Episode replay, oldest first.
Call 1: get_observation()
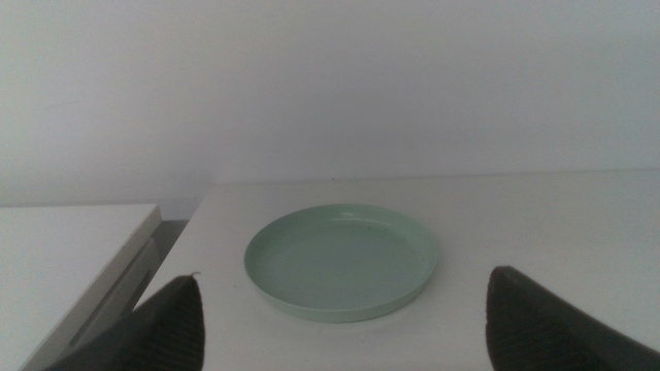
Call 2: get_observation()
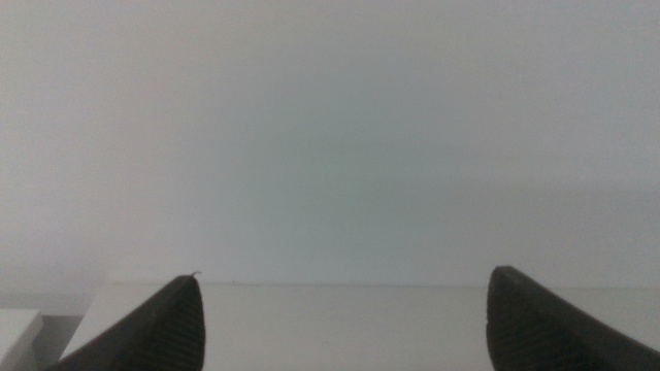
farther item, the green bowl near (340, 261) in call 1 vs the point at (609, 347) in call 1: green bowl near (340, 261) in call 1
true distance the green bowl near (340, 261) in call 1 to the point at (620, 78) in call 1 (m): 0.41
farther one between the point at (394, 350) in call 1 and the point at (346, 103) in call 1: point at (346, 103) in call 1
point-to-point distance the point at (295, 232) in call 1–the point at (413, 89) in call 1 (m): 0.23
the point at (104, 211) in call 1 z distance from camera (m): 0.59
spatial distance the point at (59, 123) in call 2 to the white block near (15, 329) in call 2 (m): 0.24
